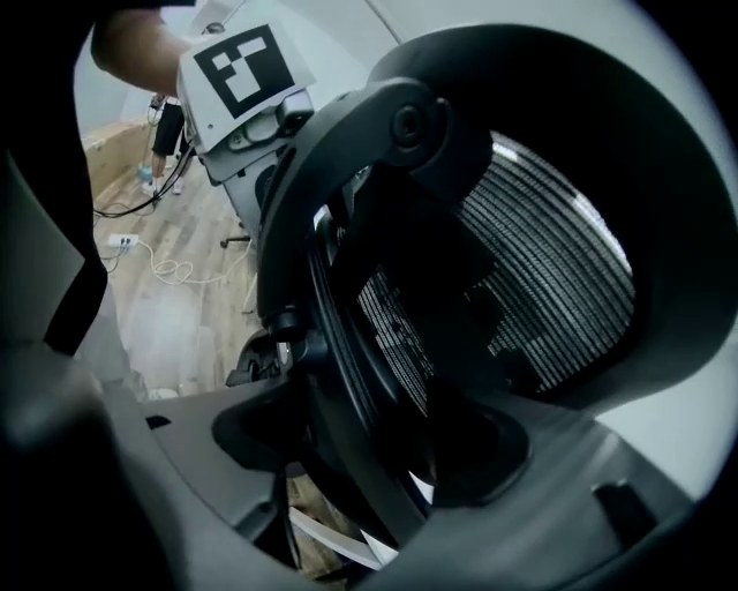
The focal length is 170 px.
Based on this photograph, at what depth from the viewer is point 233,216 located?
1.44 meters

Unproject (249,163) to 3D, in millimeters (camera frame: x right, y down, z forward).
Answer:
(-96, -103, 103)

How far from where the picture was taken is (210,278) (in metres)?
0.96

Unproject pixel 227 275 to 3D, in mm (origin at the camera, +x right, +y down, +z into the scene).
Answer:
(-1051, -130, 1069)

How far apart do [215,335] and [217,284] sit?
38.6 centimetres

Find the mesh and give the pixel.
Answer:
(542, 277)

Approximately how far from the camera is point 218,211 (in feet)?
4.37

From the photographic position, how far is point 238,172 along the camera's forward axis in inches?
4.01

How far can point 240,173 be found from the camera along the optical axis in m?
0.10

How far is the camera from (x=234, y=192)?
10.7 cm

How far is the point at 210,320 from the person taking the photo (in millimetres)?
820

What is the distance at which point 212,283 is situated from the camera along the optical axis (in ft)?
3.13
